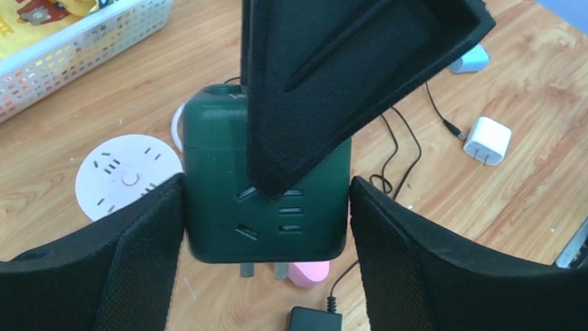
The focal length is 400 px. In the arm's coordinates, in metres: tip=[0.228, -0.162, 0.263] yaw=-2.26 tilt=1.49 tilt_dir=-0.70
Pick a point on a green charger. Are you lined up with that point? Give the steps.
Green charger: at (246, 228)
Where the gripper would land if it went straight down: (267, 180)
Offset right in the image ≈ -0.006 m
Offset up in the image ≈ -0.021 m
Image right, in the arm's axes = (cos(yaw), sin(yaw)) = (cos(-2.26), sin(-2.26)) = (-0.636, -0.772)
Image up, in the arm's axes = (-sin(yaw), cos(yaw)) = (0.772, -0.636)
Move = offset right × image right + offset up × image up = -0.006 × (-0.636, -0.772) + (-0.021) × (0.772, -0.636) = (-0.012, 0.018) m
Goal = tip + move = (0.228, -0.162) + (-0.012, 0.018) = (0.216, -0.144) m
Distance to move = √((-0.012)² + 0.018²) = 0.022 m
Lined up (within 0.02 m)? 0.022 ≥ 0.02, so no
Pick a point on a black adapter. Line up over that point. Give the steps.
Black adapter: at (314, 324)
Where the gripper would land if it went straight down: (267, 180)
Offset right in the image ≈ 0.061 m
Offset up in the image ≈ -0.012 m
Image right, in the arm's axes = (cos(yaw), sin(yaw)) = (cos(-2.26), sin(-2.26)) = (-0.636, -0.772)
Image up, in the arm's axes = (-sin(yaw), cos(yaw)) = (0.772, -0.636)
Move = offset right × image right + offset up × image up = 0.061 × (-0.636, -0.772) + (-0.012) × (0.772, -0.636) = (-0.048, -0.039) m
Goal = tip + move = (0.228, -0.162) + (-0.048, -0.039) = (0.180, -0.201) m
Distance to move = √((-0.048)² + (-0.039)²) = 0.062 m
Lined up to begin with (within 0.02 m)? 0.062 ≥ 0.02, so no
